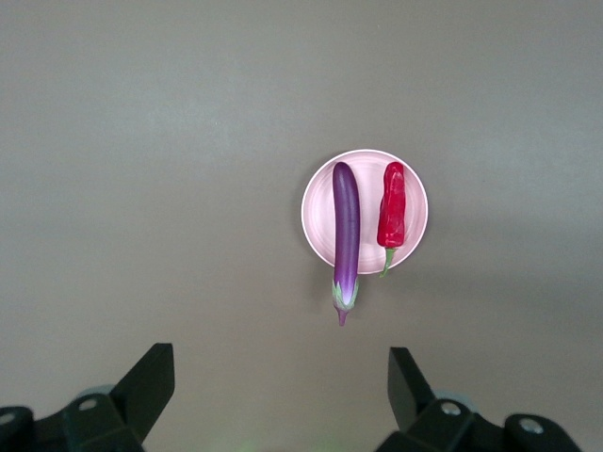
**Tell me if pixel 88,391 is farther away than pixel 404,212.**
yes

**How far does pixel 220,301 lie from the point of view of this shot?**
about 640 mm

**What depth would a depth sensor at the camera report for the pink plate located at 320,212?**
about 594 mm

